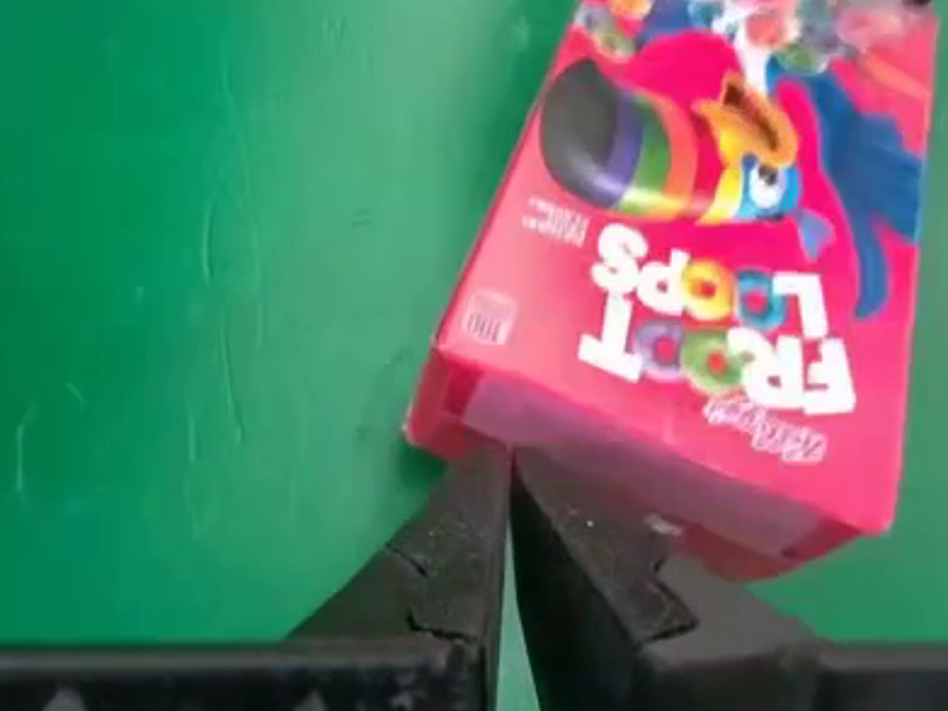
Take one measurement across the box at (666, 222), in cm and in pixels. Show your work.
Real size ≈ 6.8 cm
Edges: (512, 160), (912, 322)
Size in the image = √((912 - 512)² + (322 - 160)²) = 432 px
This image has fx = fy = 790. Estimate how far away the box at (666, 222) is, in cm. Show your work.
Depth = focal length · real size / size in the image = 790 · 6.8 / 432 = 12.4 cm
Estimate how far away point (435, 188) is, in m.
0.176
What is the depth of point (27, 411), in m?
0.141
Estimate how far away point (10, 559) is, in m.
0.131
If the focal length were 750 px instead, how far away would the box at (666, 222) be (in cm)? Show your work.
Depth = focal length · real size / size in the image = 750 · 6.8 / 432 = 11.8 cm
